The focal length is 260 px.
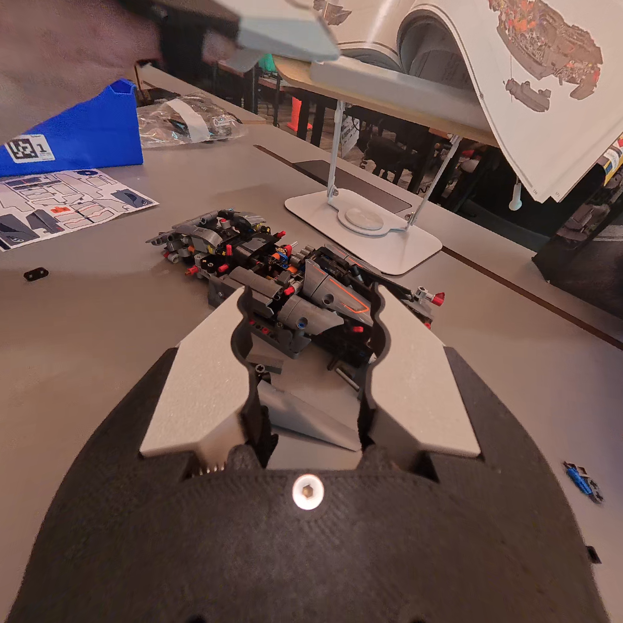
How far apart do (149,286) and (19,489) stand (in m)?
0.163

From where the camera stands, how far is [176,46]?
144 mm

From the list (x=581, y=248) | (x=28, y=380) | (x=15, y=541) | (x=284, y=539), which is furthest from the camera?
(x=581, y=248)

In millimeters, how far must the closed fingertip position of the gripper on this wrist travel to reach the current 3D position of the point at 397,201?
458

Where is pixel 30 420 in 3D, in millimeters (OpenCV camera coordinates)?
(-169, 66, 157)

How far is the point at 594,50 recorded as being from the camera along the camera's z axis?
0.249 metres

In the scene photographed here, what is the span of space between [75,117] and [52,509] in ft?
1.562

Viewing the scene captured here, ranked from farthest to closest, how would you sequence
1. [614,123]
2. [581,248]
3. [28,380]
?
[581,248], [614,123], [28,380]

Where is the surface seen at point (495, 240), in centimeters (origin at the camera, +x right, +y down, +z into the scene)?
(33.3, -12.8, 47.2)

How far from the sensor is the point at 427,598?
3.8 cm

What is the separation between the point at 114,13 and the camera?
13.0 cm

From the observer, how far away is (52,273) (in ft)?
0.779

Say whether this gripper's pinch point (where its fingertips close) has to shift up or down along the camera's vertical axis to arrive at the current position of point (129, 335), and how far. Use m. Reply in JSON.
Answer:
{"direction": "down", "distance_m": 0.034}

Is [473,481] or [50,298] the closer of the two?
[473,481]

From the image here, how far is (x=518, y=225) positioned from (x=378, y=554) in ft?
4.139

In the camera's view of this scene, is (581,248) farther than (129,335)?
Yes

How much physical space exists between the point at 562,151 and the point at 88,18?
1.199 ft

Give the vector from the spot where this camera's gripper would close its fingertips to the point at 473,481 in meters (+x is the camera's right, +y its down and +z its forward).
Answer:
(0.034, 0.051, -0.098)

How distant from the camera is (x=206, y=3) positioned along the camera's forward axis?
124 millimetres

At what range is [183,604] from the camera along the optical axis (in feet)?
0.123

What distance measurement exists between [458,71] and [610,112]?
0.150m

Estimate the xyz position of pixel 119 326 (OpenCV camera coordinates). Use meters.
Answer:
(-0.156, 0.012, 0.213)

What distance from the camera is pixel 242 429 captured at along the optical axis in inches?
2.76

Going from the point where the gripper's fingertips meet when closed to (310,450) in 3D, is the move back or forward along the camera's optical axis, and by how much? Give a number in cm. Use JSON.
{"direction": "forward", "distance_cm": 2.2}

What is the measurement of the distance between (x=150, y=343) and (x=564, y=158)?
40.6cm

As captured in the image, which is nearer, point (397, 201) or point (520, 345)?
point (520, 345)

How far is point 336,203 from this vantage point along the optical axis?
0.442 metres
